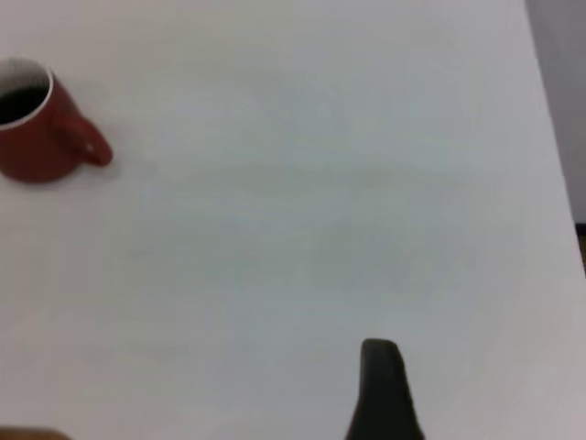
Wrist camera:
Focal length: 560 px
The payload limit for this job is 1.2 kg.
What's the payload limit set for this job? 1.2 kg.
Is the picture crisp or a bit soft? A bit soft and blurry.
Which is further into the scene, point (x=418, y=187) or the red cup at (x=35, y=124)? Point (x=418, y=187)
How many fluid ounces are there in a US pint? There are 16 US fluid ounces in a US pint.
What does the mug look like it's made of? It looks like glazed ceramic.
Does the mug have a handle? Yes, it does.
